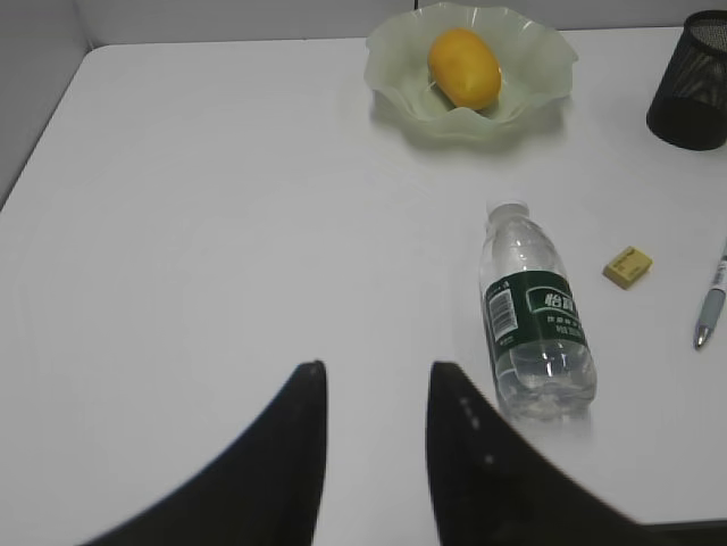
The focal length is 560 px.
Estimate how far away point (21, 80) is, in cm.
54.0
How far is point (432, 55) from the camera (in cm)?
58.9
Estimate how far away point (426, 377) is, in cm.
39.0
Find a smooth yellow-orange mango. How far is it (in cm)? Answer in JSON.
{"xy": [462, 65], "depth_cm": 55.6}
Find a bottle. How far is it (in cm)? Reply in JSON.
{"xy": [543, 369], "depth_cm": 34.2}
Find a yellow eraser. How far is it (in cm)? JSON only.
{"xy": [627, 267], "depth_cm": 43.8}
